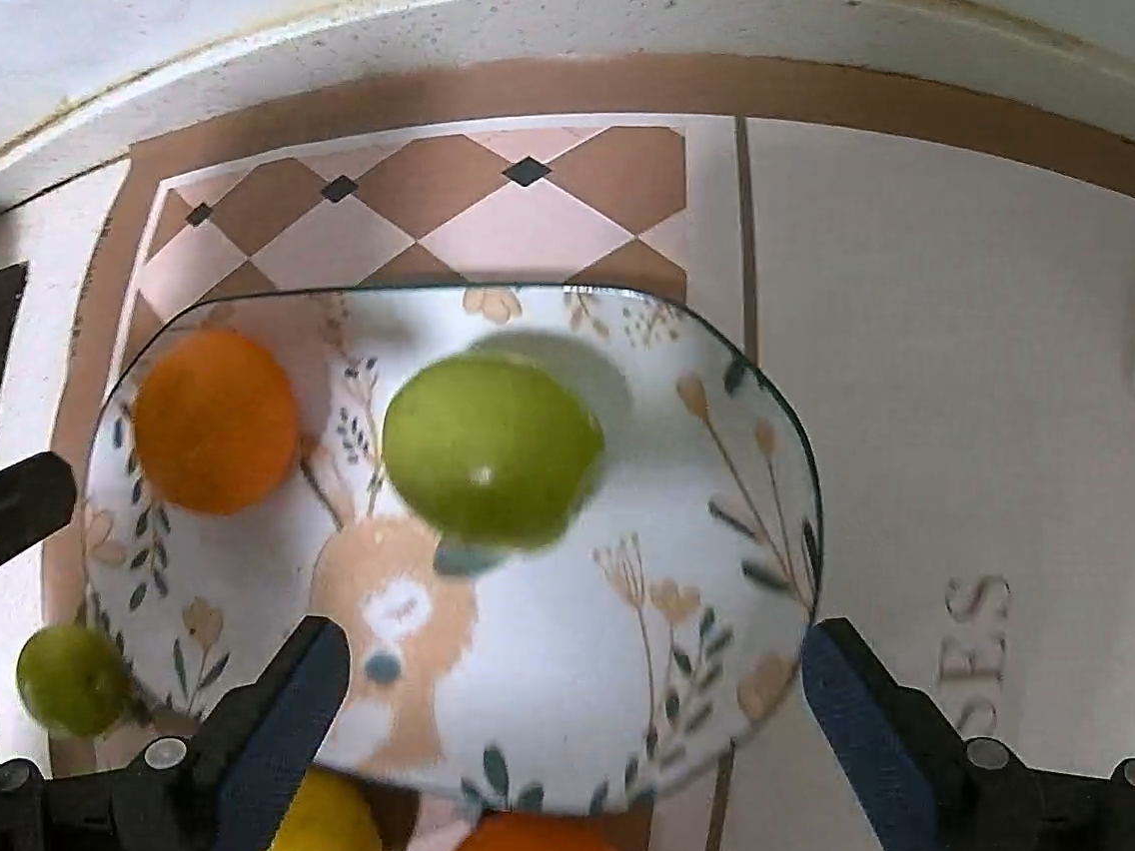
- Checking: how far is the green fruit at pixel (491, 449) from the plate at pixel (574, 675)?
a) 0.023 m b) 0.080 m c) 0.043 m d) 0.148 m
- b
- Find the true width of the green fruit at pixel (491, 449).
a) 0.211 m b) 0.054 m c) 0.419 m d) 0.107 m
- b
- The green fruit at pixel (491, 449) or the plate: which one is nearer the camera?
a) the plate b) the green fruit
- b
